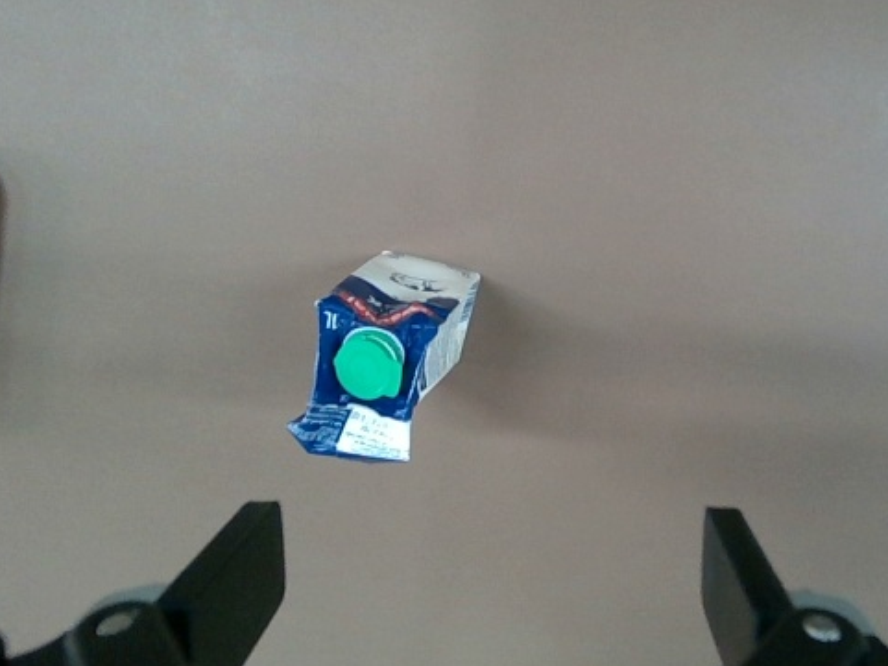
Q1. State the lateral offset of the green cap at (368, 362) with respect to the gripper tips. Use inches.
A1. left by 2.9 inches

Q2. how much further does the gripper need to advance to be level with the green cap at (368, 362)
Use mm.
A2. roughly 181 millimeters

